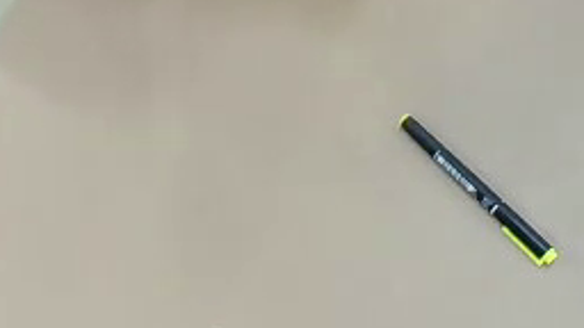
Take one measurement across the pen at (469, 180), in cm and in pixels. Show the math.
True span ~ 13.2 cm
Opposite edges: (405, 117), (551, 262)
Apparent span = sqrt((551 - 405)**2 + (262 - 117)**2) = 206 px
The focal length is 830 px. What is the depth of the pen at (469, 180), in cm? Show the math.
Distance = focal length * true span / apparent span = 830 * 13.2 / 206 = 53.2 cm
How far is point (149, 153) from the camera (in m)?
0.548
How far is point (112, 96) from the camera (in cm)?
56.9
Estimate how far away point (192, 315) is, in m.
0.498
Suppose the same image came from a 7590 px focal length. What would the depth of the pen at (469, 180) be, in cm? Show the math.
Distance = focal length * true span / apparent span = 7590 * 13.2 / 206 = 486.3 cm
